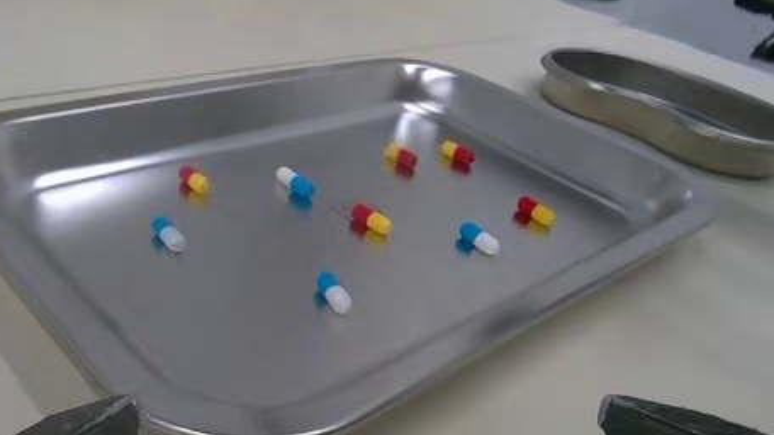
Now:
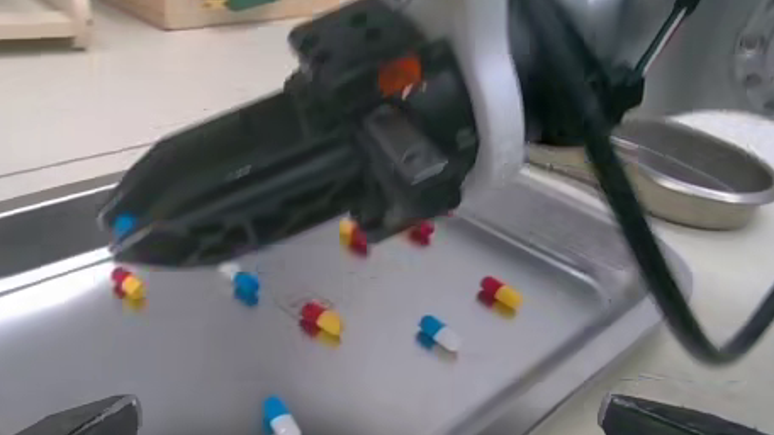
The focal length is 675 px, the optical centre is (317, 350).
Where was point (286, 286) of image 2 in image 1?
[337, 194]
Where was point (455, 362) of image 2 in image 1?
[492, 263]
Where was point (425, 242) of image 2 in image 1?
[466, 168]
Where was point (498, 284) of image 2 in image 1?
[534, 204]
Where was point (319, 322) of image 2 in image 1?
[368, 222]
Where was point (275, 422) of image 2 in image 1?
[329, 291]
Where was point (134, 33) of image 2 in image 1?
out of view
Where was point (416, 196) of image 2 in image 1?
moved
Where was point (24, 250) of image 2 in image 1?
[102, 145]
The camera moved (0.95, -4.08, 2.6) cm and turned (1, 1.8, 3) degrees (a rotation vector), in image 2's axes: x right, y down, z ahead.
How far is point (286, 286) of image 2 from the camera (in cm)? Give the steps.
Match in image 1: (337, 194)
Lens distortion: small
Corrected for the turn = (337, 194) rotated by (-1, -1.8, -3) degrees = (308, 206)
Parallax in y = 206 − 286 = -80 px
Pixels from centre = 206 − 350 = -144 px
Depth = (focal length × move down − pixels from centre × move ahead) / parallax = (675 × (-4.08) − (-144) × 2.6) / (-80) = (-2754 − (-374.4)) / (-80) = -2379.6 / (-80) = 29.7 cm
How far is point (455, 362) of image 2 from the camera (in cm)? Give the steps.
Match in image 1: (492, 263)
Lens distortion: small
Corrected for the turn = (492, 263) rotated by (-1, -1.8, -3) degrees = (465, 267)
Parallax in y = 267 − 362 = -95 px
Pixels from centre = 267 − 350 = -83 px
Depth = (focal length × move down − pixels from centre × move ahead) / parallax = (675 × (-4.08) − (-83) × 2.6) / (-95) = (-2754 − (-215.8)) / (-95) = -2538.2 / (-95) = 26.7 cm
